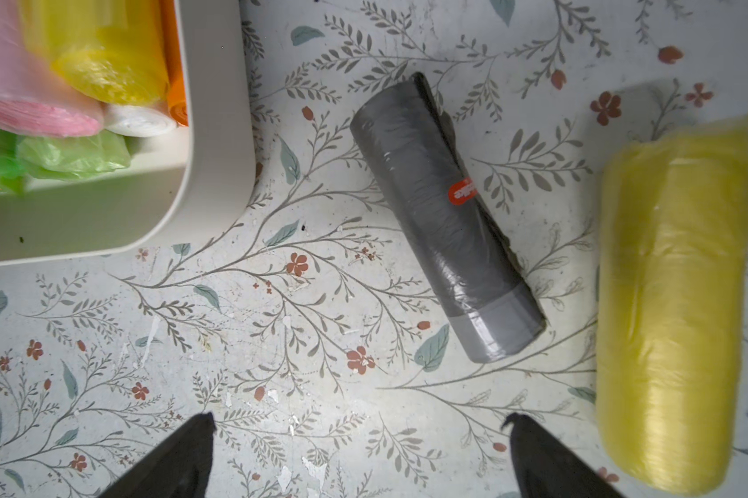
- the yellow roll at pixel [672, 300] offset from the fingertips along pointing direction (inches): 2.2
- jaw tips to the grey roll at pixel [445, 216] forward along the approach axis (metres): 0.089
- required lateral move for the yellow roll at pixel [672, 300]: right
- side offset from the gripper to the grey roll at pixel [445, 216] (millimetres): right by 42
